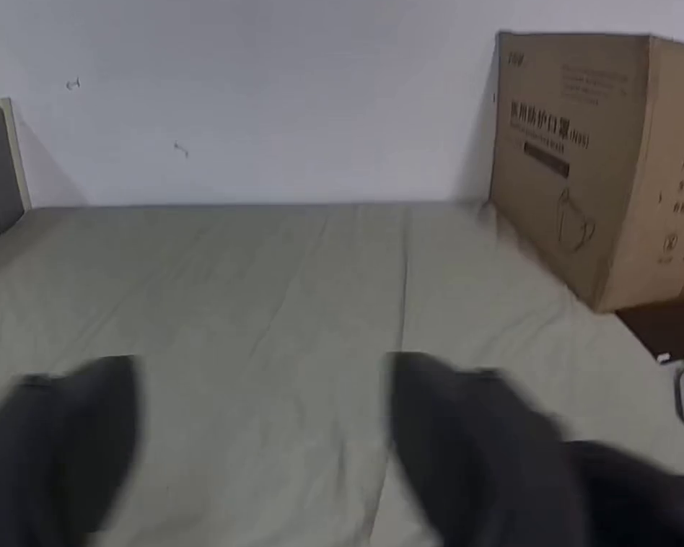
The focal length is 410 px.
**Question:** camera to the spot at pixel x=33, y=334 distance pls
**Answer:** 575 millimetres

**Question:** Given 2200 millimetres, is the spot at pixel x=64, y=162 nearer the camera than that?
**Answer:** Yes

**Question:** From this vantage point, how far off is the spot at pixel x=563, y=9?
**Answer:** 955 millimetres

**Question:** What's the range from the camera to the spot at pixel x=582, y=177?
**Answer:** 738 millimetres

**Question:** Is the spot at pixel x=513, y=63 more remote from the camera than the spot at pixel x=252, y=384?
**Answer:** Yes

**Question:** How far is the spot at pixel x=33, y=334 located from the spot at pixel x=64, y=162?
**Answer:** 732 millimetres

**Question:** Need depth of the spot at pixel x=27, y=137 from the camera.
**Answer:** 981 millimetres

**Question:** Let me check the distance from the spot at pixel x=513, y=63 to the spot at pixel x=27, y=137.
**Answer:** 1476 millimetres

